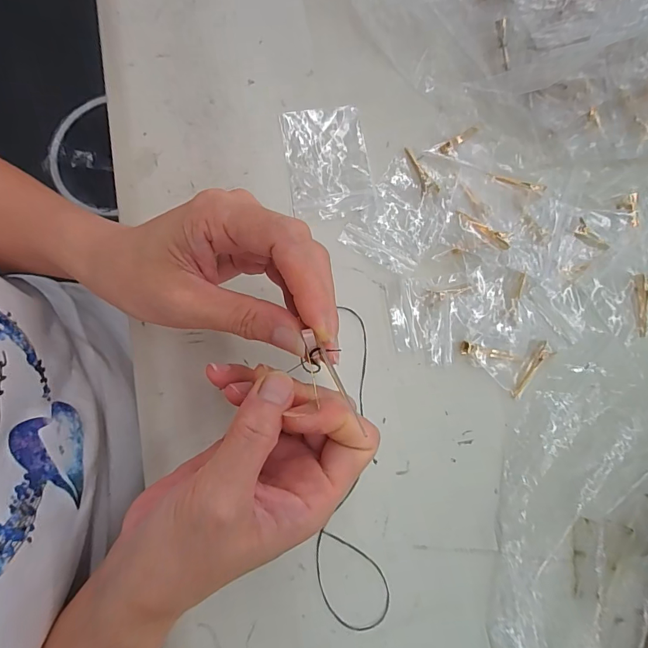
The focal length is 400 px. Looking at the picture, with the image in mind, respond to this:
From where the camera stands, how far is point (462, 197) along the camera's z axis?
29.4cm

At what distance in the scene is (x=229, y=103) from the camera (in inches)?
12.22

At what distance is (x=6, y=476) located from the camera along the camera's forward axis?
0.22 m

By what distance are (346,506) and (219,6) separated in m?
0.40

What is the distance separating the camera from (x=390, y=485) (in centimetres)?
26.8

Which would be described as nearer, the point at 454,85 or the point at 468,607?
the point at 468,607

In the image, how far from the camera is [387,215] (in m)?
0.29

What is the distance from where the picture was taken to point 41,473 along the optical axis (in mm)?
244

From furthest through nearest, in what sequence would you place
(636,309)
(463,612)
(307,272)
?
(636,309) > (463,612) > (307,272)

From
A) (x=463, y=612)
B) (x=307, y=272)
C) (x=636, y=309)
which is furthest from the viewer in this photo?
(x=636, y=309)

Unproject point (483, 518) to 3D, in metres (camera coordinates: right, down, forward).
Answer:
(0.104, 0.126, 0.266)

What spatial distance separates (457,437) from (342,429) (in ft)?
0.41

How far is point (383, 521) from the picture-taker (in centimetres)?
26.4

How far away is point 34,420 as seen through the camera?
24.7 centimetres

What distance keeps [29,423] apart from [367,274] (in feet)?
0.77

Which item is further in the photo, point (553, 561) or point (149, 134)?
point (149, 134)

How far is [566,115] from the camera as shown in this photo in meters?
0.30

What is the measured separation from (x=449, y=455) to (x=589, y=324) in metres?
0.14

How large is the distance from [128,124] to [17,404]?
0.21 meters

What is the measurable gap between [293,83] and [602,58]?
0.23 meters

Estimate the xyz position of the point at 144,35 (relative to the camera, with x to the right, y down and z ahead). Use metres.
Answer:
(-0.144, -0.231, 0.316)

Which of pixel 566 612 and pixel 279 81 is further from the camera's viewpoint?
pixel 279 81

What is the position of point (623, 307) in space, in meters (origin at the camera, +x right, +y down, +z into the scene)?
(0.211, -0.012, 0.286)
